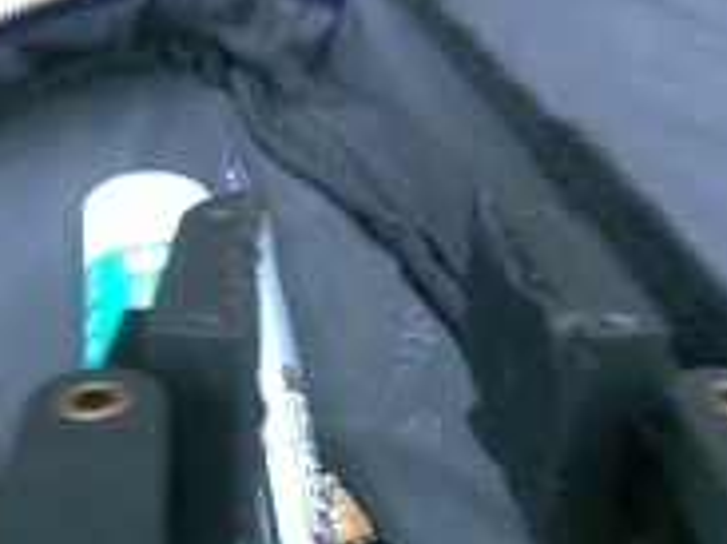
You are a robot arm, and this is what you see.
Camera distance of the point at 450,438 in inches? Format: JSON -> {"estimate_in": 6.3}
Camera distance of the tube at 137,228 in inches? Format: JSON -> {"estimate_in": 5.9}
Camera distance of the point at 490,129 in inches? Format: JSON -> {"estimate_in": 6.2}
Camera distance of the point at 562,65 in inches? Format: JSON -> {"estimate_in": 6.1}
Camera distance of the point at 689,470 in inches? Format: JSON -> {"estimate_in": 2.6}
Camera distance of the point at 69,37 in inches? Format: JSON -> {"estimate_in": 6.6}
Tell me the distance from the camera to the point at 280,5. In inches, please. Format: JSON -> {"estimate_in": 7.0}
